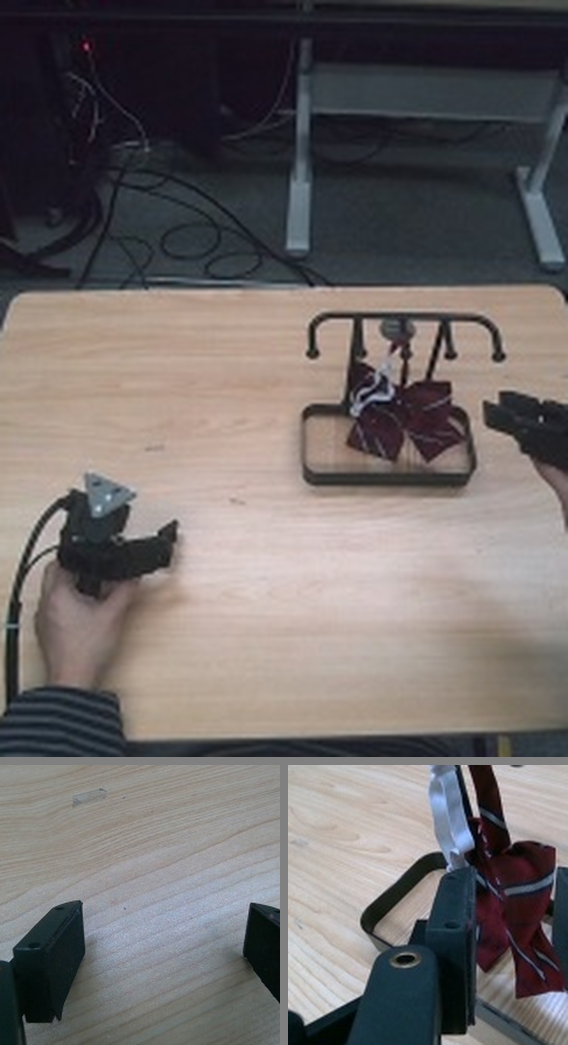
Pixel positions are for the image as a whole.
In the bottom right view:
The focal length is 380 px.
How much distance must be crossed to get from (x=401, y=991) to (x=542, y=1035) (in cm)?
20.5

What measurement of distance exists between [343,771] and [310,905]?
247mm

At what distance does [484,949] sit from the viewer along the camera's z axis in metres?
0.28

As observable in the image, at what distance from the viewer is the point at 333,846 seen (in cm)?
43.9

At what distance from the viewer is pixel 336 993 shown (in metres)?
0.31

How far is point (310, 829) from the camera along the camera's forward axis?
0.47 m

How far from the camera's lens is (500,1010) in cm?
25.8

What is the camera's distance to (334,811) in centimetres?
48.4

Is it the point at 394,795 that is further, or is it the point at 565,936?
the point at 394,795

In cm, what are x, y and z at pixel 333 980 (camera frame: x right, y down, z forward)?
(-7.4, 6.0, 32.3)

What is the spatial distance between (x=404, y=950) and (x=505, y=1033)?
200mm

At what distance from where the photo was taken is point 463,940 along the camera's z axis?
74 millimetres

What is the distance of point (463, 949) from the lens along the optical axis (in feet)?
0.24

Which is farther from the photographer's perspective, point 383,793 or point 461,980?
point 383,793

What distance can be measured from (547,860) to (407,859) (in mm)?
232

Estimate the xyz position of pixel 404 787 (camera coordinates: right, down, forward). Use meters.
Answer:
(-0.027, -0.149, 0.484)

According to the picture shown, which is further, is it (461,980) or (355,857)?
(355,857)
